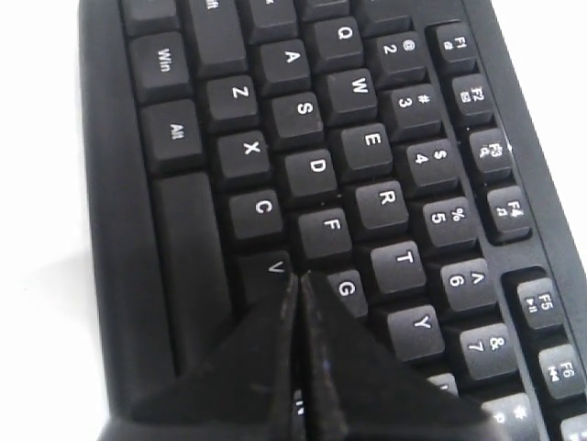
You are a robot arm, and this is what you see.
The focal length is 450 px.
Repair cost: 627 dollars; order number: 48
> Can you measure the keyboard at column 367, row 146 to point column 503, row 261? Give it in centimeters.
5.4
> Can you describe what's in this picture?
A black computer keyboard lies turned sideways on a white surface, with the dark tips of a gripper reaching over its keys from the bottom of the view.
> I need to know which is nearer the camera, point column 327, row 260 or point column 255, row 344.
point column 255, row 344
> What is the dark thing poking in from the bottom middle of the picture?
The gripper's fingers
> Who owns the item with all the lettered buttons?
I can't tell who owns it from the photo.
> Could you check if point column 171, row 378 is closer to the camera than 30 cm?
Yep.
> depth from camera for the keyboard at column 367, row 146
Give it in centimeters.
14.2
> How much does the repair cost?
The repair costs 627 dollars.
